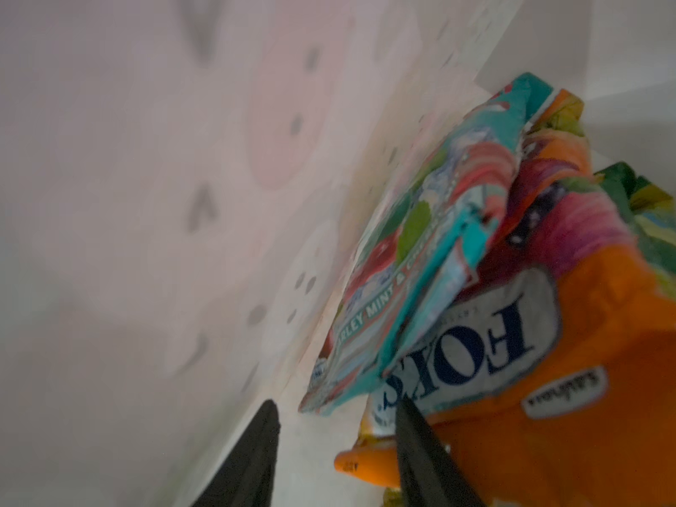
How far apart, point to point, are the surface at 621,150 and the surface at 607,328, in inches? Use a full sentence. The surface at 621,150 and the surface at 607,328 sit about 6.1 inches from each other.
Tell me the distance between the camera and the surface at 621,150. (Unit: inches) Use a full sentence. From where the picture was taken, the surface at 621,150 is about 6.3 inches away.
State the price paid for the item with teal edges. Can't tell from the photo.
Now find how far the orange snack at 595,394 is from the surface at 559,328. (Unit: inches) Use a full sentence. The Euclidean distance from the surface at 559,328 to the orange snack at 595,394 measures 0.6 inches.
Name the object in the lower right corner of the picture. It is an orange Fox's sweets packet.
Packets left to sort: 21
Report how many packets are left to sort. There are 21 packets left to sort.
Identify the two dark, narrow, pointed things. The gripper's fingers.
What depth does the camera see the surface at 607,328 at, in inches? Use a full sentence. The depth at the surface at 607,328 is 2.5 inches.
